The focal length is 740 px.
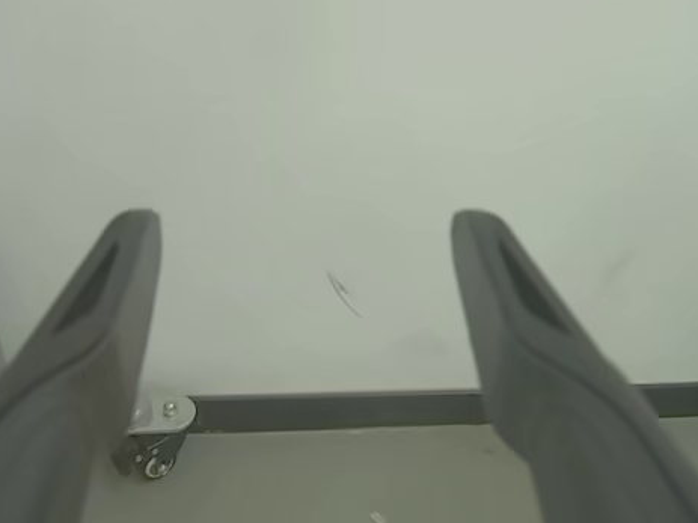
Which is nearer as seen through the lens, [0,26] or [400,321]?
[0,26]

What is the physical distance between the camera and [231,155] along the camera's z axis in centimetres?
62.5

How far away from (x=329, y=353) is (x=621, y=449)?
2.260ft

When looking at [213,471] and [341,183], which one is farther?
[213,471]

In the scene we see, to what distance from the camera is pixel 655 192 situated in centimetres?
67.8

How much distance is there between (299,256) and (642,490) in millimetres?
624

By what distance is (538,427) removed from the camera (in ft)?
0.283

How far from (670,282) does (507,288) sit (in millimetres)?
708

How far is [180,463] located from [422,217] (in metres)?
0.347

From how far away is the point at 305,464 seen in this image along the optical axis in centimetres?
77.4

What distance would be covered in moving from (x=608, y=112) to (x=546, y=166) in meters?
0.070

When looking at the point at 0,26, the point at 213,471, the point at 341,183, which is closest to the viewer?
the point at 0,26

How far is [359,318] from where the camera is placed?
73.8 centimetres

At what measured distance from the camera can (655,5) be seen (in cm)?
57.4

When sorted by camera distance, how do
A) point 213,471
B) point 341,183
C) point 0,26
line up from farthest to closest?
point 213,471 > point 341,183 > point 0,26

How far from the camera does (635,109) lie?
62.8cm

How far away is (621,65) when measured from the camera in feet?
1.981

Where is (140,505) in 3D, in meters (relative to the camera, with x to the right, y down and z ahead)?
(-0.194, 0.226, 0.730)

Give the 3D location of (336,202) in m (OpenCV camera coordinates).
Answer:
(-0.009, -0.052, 0.660)

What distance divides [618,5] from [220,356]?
1.595ft

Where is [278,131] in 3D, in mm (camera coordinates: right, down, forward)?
(-59, -108, 616)

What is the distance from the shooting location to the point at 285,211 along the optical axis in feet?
2.171
